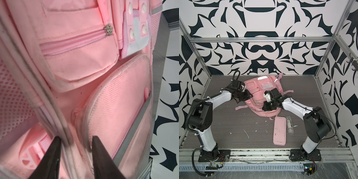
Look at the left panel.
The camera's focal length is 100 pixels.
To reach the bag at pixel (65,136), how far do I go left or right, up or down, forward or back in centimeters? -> 0.8 cm to the left, 1.2 cm up, 0.2 cm back
